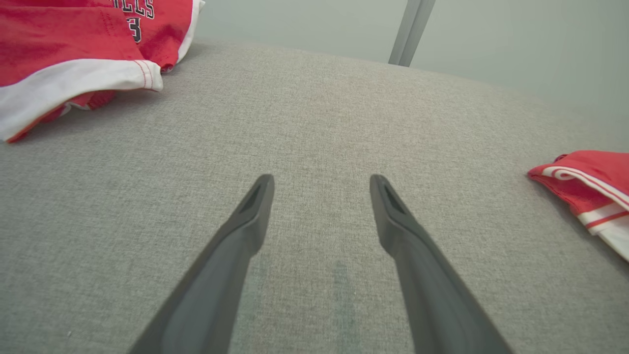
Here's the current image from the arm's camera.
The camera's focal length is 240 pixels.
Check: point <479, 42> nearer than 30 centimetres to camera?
No

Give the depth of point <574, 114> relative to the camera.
Somewhere near 35.2 centimetres.

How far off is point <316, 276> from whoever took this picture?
Approximately 14.0 centimetres.

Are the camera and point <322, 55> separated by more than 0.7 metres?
No

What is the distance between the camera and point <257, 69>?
I'd say 29.9 centimetres.

